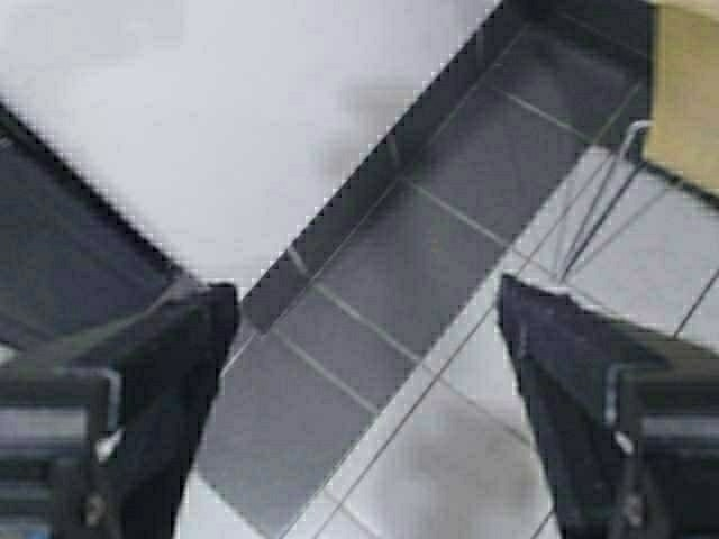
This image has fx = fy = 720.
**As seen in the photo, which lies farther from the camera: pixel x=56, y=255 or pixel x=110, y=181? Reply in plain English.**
Pixel x=56, y=255, I'd say.

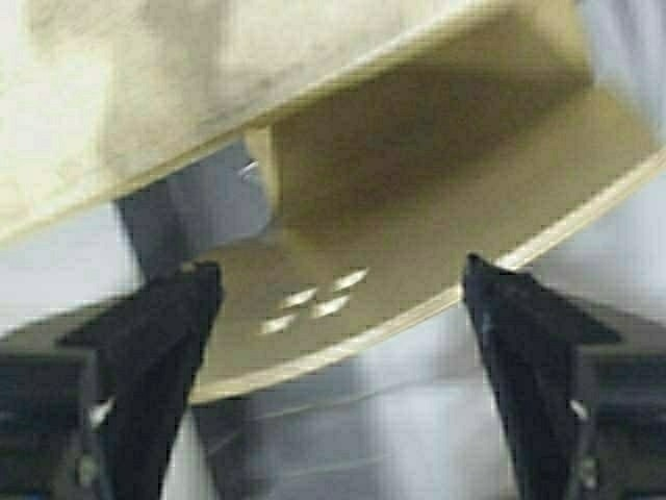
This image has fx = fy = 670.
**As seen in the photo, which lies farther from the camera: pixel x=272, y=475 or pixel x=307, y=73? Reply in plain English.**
Pixel x=272, y=475, I'd say.

